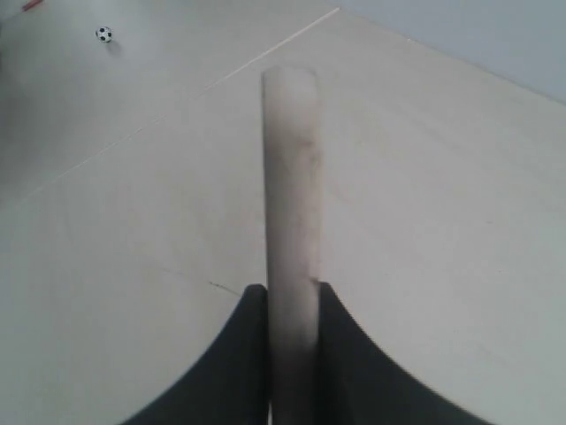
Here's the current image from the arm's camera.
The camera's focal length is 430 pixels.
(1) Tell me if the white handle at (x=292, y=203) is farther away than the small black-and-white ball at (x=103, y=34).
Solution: no
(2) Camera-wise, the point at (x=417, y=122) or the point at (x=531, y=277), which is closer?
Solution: the point at (x=531, y=277)
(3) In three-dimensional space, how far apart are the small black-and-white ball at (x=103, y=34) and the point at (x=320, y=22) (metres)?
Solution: 0.585 metres
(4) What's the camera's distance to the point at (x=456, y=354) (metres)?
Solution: 0.293 metres
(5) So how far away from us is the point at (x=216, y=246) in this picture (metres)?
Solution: 0.443 metres
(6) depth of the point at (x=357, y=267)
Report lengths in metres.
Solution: 0.366 metres
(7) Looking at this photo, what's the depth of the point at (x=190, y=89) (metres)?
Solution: 0.701 metres
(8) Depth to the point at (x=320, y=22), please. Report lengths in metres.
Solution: 0.690 metres
